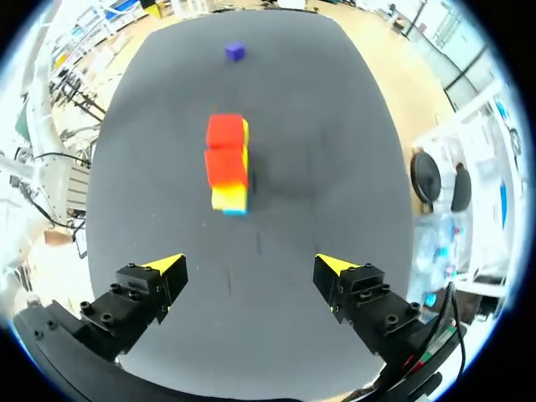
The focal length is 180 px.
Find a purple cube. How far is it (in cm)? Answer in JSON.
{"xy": [235, 52], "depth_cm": 27.5}
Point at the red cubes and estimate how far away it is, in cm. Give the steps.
Location: (227, 151)
Edge pixels: (207, 168), (245, 166)
Span in pixels = √((245 - 207)² + (168 - 166)²) = 38 px
Actual span ≈ 3.2 cm
Distance = focal length × actual span / span in pixels = 180 × 3.2 / 38 = 15.2 cm
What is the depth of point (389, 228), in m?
0.237
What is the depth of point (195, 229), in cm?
24.9
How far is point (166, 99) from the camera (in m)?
0.288
